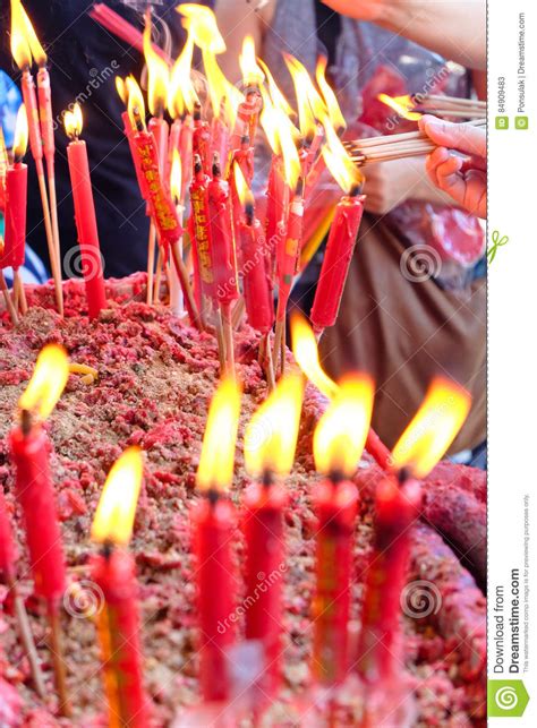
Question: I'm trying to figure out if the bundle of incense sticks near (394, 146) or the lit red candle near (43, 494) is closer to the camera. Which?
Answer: the lit red candle

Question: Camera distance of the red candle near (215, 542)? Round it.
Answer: roughly 67 centimeters

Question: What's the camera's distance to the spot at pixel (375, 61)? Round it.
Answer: roughly 131 centimeters

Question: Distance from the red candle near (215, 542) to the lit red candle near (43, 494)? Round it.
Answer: roughly 12 centimeters

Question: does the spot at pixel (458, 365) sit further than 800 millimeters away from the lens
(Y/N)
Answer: Y

